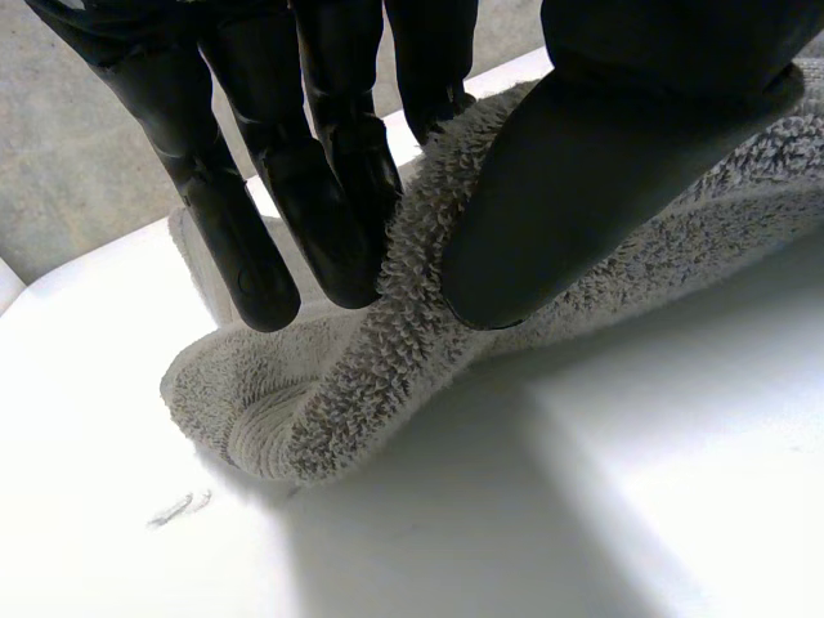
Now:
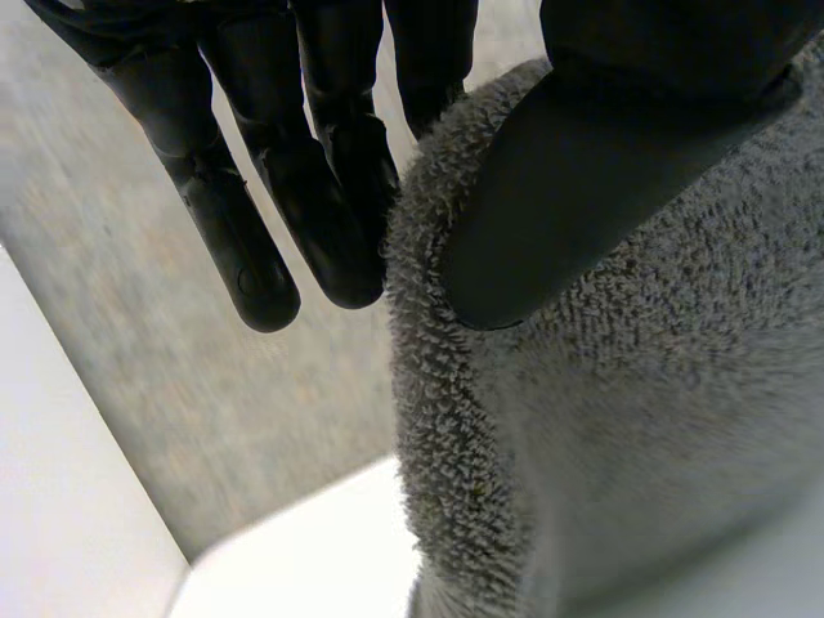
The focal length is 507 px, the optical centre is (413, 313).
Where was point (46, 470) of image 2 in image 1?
out of view
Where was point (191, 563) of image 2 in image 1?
[27, 284]
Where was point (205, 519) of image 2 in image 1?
[38, 238]
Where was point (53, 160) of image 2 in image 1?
out of view
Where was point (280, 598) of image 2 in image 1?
[114, 289]
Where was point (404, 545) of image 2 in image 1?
hidden
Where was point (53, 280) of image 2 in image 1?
out of view
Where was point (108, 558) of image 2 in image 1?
out of view
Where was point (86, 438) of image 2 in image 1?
out of view
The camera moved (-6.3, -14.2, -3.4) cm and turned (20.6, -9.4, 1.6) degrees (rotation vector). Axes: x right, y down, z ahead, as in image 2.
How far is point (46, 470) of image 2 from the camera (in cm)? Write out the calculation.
In image 1: out of view, so can't triangulate
Depth ≈ 54.1 cm
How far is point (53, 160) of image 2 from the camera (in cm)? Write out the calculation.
In image 1: out of view, so can't triangulate
Depth ≈ 66.3 cm
